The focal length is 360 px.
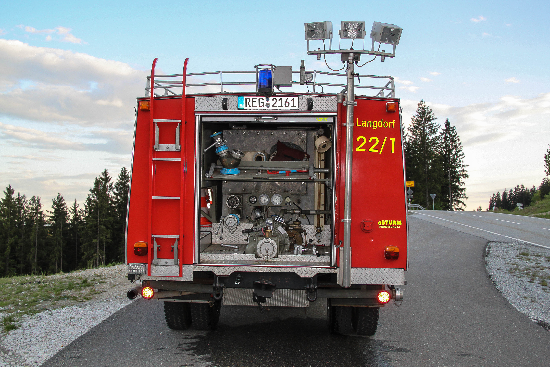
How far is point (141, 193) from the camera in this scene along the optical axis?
4168mm

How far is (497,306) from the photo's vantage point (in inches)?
257

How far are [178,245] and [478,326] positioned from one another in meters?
4.58

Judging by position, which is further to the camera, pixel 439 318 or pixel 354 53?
pixel 439 318

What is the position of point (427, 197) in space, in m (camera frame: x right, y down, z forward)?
(24.30, 2.27, 57.75)

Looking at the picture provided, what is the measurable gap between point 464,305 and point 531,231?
13353 mm

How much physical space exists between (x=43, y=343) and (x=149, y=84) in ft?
11.5

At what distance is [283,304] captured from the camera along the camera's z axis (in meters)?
4.12

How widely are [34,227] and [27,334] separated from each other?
195 feet

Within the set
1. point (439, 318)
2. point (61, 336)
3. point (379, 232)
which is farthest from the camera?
point (439, 318)

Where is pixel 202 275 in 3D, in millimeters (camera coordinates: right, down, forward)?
(-886, 1122, 4418)

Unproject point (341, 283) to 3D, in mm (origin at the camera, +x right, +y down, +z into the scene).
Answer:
(730, 1093, 3988)

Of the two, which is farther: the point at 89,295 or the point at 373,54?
the point at 89,295

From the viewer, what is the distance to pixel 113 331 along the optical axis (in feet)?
16.3

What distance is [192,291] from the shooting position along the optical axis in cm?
425

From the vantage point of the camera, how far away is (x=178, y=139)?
4086mm

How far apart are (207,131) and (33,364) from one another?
3.44m

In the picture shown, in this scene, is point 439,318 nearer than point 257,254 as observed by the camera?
No

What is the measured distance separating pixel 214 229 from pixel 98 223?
54369 millimetres

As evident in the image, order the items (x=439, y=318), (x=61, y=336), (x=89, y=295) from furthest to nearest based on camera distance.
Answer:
1. (x=89, y=295)
2. (x=439, y=318)
3. (x=61, y=336)

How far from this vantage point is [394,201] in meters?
4.03

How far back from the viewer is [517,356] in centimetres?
436

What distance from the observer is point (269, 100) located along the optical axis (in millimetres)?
4152
